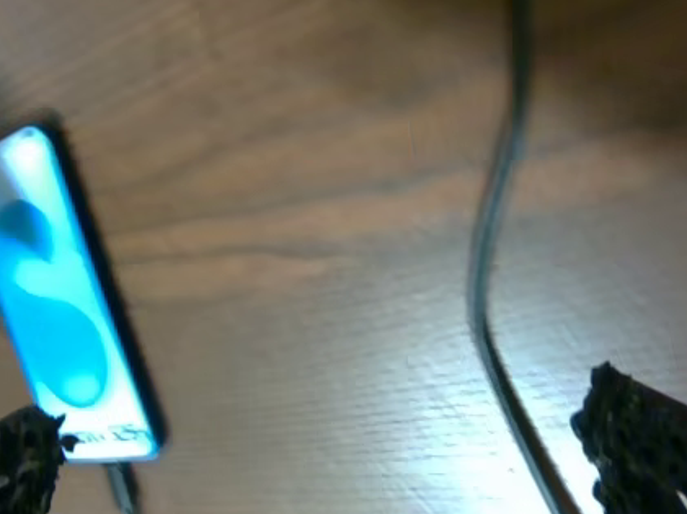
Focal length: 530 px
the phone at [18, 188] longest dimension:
15.6 centimeters
